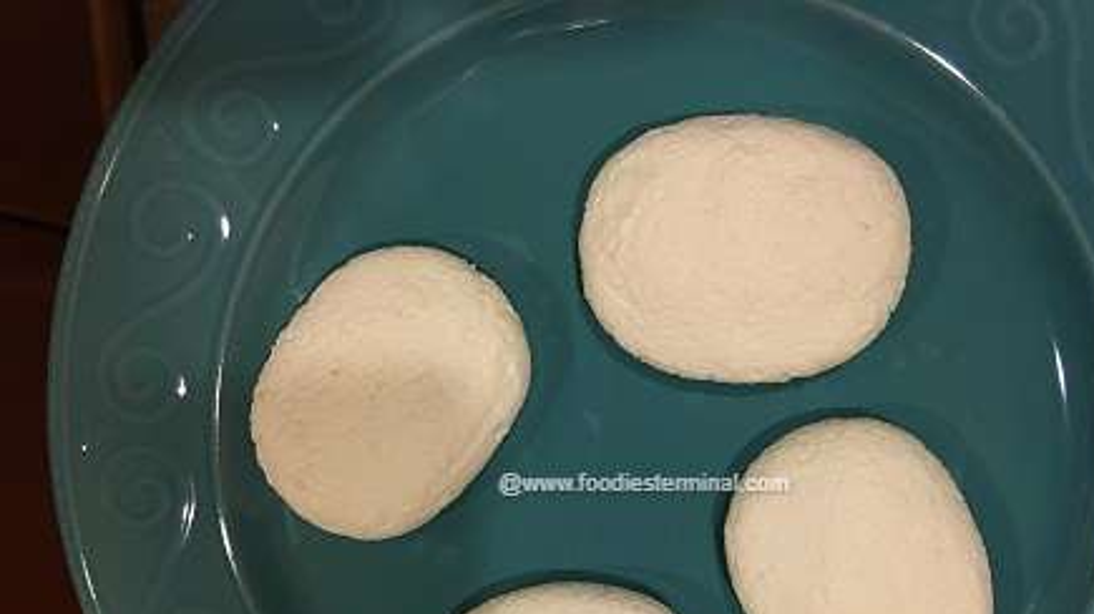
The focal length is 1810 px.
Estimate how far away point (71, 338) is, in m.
0.387
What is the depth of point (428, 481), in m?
0.387
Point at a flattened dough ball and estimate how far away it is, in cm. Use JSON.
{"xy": [745, 247], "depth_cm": 38.4}
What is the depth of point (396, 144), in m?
0.400
